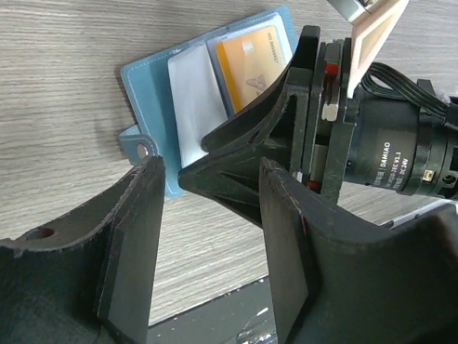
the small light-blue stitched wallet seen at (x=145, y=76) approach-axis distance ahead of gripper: 11 cm
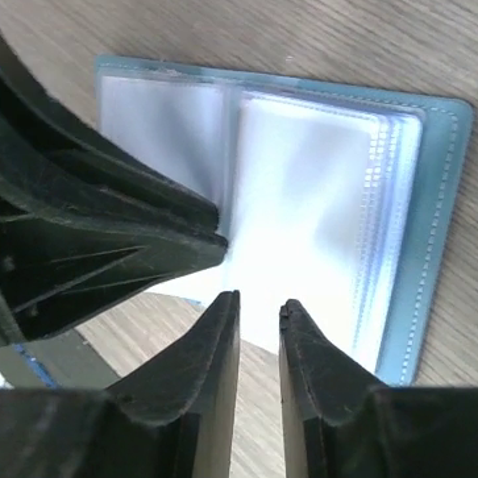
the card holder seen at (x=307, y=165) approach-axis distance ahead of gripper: 5 cm
